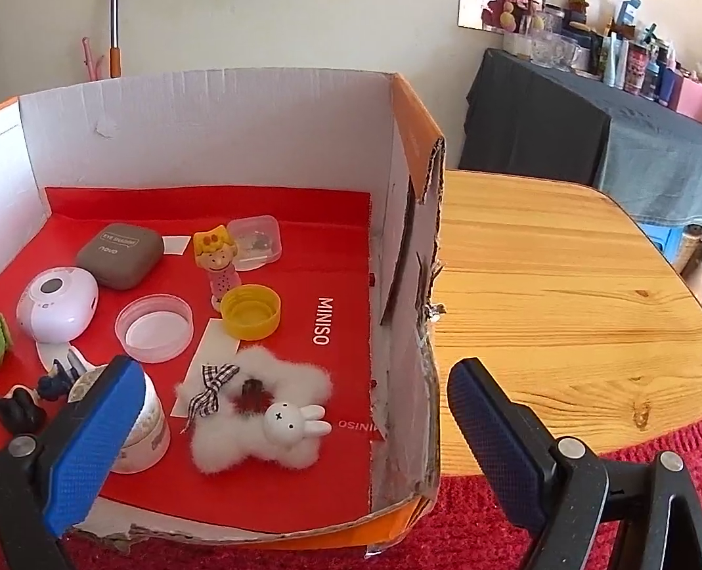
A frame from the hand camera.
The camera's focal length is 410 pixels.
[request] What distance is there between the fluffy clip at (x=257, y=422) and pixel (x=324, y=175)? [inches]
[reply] 6.4 inches
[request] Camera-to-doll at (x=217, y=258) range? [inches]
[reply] 7.3 inches
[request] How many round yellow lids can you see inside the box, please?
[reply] There is one round yellow lid inside the box.
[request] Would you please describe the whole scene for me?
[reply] An open box with a red lining holds an assortment of small items, including a fluffy white star-shaped piece with a bunny figure and a checked bow. Two black and blue gripper fingers reach in from the bottom of the view. Behind it, a cloth-covered table in the corner holds many bottles and containers.
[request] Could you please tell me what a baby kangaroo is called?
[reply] A joey
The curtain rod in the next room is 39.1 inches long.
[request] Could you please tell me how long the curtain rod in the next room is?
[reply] 39.1 inches
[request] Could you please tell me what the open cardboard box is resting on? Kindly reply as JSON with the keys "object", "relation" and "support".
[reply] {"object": "open cardboard box", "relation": "on", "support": "table"}
